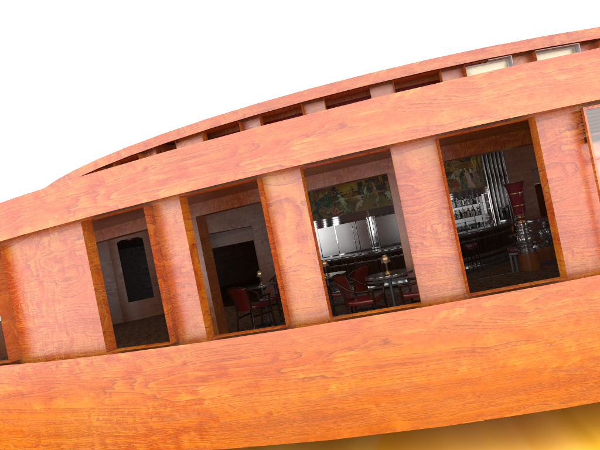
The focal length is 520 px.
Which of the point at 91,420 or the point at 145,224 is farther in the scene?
the point at 145,224

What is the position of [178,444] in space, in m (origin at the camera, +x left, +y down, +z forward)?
(1.23, 2.14, 5.25)

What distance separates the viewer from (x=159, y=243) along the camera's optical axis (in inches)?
213

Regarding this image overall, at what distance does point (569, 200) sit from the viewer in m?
4.65

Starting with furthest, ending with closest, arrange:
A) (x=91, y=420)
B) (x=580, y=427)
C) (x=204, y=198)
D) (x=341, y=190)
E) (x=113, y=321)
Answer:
(x=341, y=190) → (x=113, y=321) → (x=204, y=198) → (x=91, y=420) → (x=580, y=427)

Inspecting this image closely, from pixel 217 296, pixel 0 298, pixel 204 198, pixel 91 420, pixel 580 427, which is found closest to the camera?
pixel 580 427

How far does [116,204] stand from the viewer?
533 cm

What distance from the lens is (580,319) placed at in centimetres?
444

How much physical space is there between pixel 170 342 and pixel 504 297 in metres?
3.29

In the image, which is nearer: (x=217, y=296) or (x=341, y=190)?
(x=217, y=296)

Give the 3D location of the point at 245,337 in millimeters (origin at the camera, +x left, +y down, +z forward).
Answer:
(517, 1001, 4952)

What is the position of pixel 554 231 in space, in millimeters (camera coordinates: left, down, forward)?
(-2245, -4, 4582)

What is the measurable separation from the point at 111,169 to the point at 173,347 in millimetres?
1914

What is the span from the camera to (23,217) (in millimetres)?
5865

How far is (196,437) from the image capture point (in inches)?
204

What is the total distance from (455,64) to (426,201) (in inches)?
132

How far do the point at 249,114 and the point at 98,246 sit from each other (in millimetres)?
9022

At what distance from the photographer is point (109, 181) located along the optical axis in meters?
5.34

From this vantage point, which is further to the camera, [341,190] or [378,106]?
[341,190]

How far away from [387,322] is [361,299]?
223 cm

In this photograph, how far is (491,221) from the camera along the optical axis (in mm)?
16566

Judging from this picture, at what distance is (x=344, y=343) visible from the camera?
4721mm

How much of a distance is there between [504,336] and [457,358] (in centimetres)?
44
